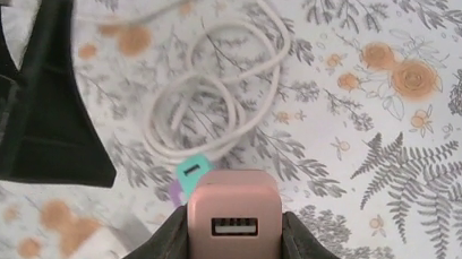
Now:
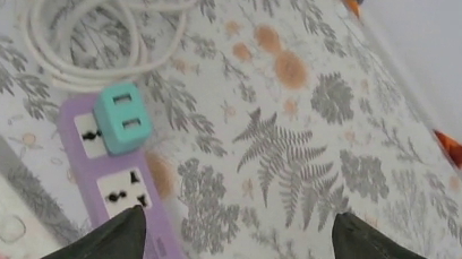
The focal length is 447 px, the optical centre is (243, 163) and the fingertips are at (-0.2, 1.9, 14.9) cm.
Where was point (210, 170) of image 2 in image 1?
[328, 214]
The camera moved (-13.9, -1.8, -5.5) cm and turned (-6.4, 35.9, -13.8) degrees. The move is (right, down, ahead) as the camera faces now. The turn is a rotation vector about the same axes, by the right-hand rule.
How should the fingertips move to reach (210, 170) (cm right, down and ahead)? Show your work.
Same point in image 1: (328, 214)
Lens distortion: small
Corrected for the turn = (328, 214) rotated by (6.4, -35.9, 13.8) degrees = (26, 149)
Disparity in x = 26 - 210 = -184 px
Pixels from centre = 26 - 243 = -217 px
Depth = (focal length * move right - pixels from centre * move ahead) / disparity = (447 * (-13.9) - (-217) * (-5.5)) / (-184) = (-6213.3 - 1193.5) / (-184) = -7406.8 / (-184) = 40.3 cm
Right of the camera = (x - centre x) * depth / focal length = (210 - 243) * 40.3 / 447 = -3.0 cm
Down from the camera = (y - centre y) * depth / focal length = (170 - 163) * 40.3 / 447 = 0.6 cm
Offset = (right, down, depth) - fingertips = (-3.0, 0.6, 40.3) - (-0.2, 1.9, 14.9) = (-2.8, -1.3, 25.4) cm
Would the fingertips close on that exact spot? no
